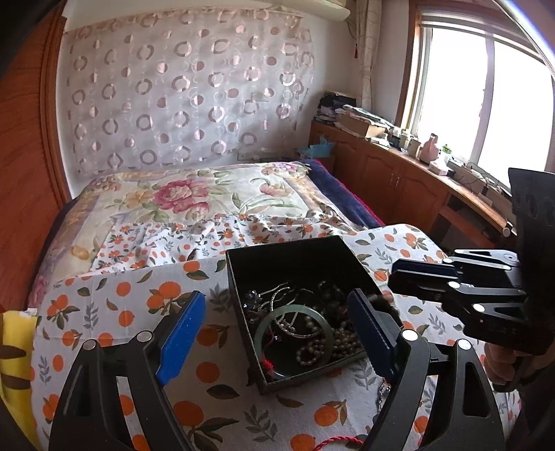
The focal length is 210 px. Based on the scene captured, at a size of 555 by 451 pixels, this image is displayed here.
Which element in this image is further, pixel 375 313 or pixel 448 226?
pixel 448 226

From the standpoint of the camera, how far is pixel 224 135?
68.76 inches

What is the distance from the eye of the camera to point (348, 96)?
1.668m

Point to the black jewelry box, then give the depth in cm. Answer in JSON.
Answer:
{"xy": [243, 288], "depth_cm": 21.3}

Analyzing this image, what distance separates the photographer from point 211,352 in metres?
0.171

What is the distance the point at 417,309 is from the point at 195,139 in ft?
6.387

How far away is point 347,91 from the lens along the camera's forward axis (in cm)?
177.0

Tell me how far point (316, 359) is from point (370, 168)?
159.7 centimetres

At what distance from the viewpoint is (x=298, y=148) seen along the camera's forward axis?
1940 mm

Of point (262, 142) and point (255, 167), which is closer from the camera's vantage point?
point (255, 167)

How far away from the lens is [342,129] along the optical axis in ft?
5.484

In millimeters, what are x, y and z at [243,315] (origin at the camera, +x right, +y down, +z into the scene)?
(-25, 58, 148)

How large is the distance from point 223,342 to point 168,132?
187.7 cm

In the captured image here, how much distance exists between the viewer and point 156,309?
194mm

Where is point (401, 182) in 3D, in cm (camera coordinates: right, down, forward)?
(84.7, -36.5, 124.5)

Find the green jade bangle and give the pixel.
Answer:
(261, 332)

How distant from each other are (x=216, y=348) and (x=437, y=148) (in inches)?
67.11

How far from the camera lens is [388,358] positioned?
0.063m

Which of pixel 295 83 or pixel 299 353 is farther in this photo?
pixel 295 83
